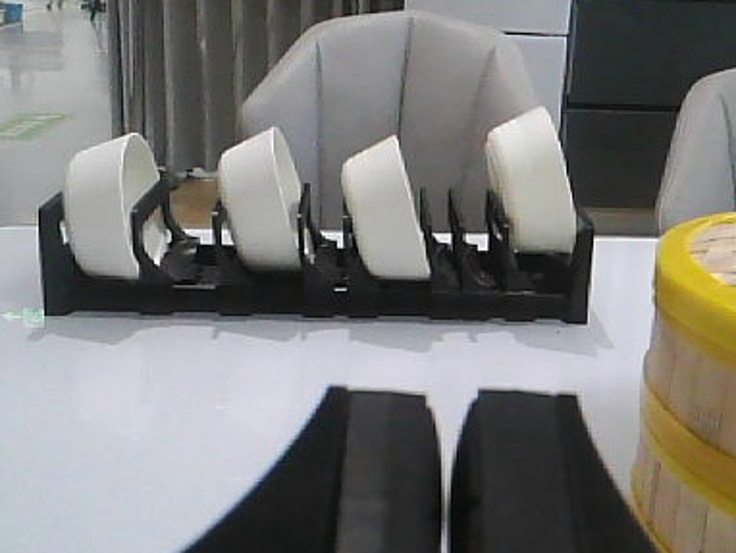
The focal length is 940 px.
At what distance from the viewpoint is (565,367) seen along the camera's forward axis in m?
0.64

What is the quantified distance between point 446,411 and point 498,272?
202 mm

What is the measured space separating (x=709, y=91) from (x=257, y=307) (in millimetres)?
662

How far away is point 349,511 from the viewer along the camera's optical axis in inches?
3.59

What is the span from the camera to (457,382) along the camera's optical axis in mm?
619

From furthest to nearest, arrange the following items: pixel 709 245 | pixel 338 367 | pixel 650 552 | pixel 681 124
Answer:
pixel 681 124
pixel 338 367
pixel 709 245
pixel 650 552

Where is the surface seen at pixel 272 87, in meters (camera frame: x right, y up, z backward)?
(-0.150, 0.299, -1.506)

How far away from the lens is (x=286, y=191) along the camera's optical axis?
74.5cm

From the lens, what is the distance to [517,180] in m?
0.70

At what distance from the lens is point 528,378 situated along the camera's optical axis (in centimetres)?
62.7

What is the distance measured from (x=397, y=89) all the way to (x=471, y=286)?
901mm

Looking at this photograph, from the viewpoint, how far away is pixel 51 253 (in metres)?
0.70

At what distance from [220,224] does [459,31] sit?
2.903 ft

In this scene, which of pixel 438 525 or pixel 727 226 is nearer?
pixel 438 525

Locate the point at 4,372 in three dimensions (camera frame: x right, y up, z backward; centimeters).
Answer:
(-22.8, -6.0, -62.4)

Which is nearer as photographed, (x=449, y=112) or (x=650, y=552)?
(x=650, y=552)

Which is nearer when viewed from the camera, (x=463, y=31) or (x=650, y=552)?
(x=650, y=552)

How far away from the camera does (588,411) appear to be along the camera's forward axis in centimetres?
58.2

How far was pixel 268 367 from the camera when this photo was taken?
25.07 inches

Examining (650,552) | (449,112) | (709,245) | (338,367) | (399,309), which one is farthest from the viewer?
(449,112)

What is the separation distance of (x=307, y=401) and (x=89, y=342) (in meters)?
0.18

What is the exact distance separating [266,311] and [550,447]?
24.53 inches

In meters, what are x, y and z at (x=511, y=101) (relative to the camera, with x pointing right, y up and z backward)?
(0.224, 0.274, -1.454)
